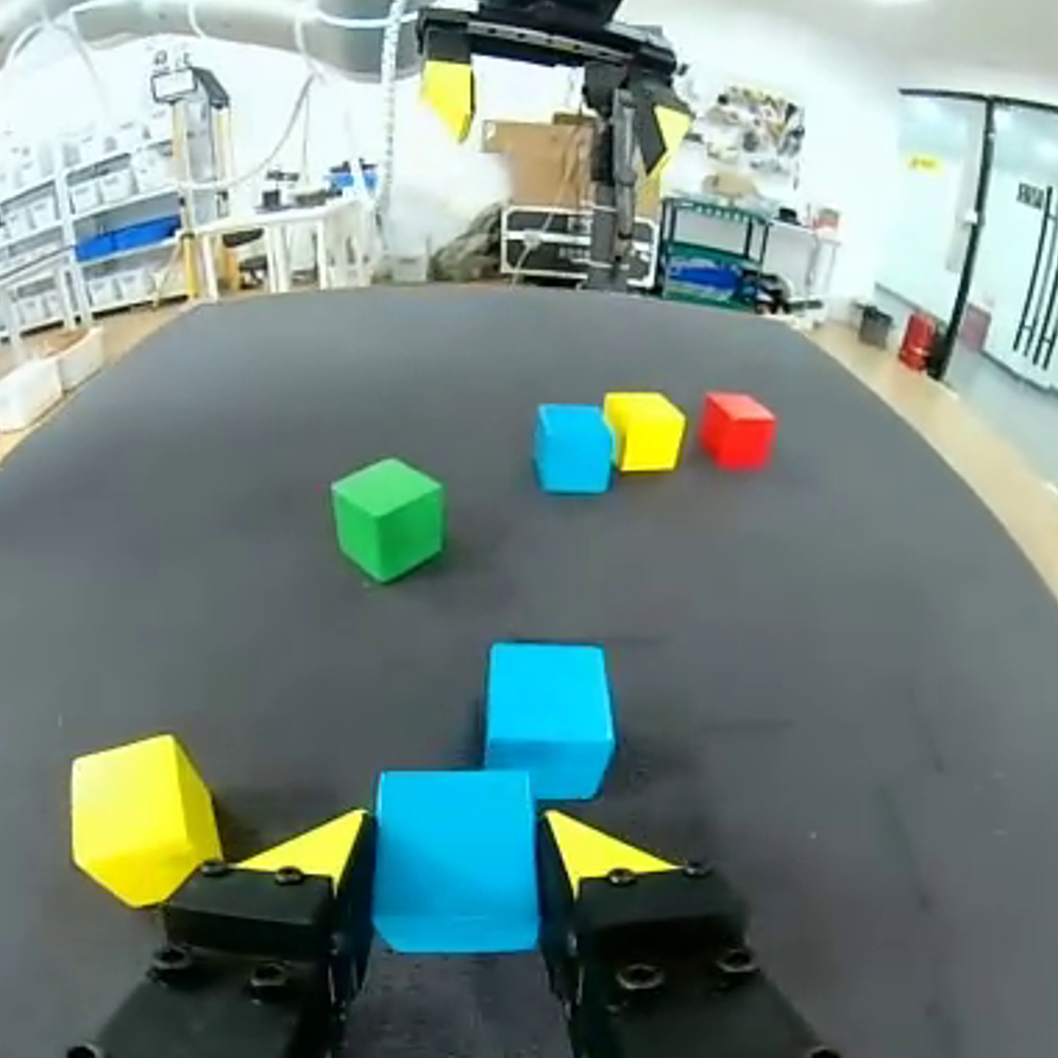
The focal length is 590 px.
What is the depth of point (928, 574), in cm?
22.8
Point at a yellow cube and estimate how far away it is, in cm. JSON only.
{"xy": [647, 424], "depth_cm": 26.2}
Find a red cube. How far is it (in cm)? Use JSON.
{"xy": [733, 424], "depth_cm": 27.0}
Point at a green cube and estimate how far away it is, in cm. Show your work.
Position in the image: (388, 502)
Edge pixels: (341, 542), (441, 492)
Apparent span = √((441 − 341)² + (542 − 492)²) = 112 px
Actual span ≈ 4.1 cm
Depth = focal length × actual span / apparent span = 590 × 4.1 / 112 = 21.6 cm
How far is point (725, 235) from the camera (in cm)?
329.0
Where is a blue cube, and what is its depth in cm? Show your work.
Position in the image: (549, 711)
Edge pixels: (485, 722), (613, 722)
Apparent span = 613 − 485 = 128 px
Actual span ≈ 3.1 cm
Depth = focal length × actual span / apparent span = 590 × 3.1 / 128 = 14.3 cm
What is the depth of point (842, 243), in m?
3.30
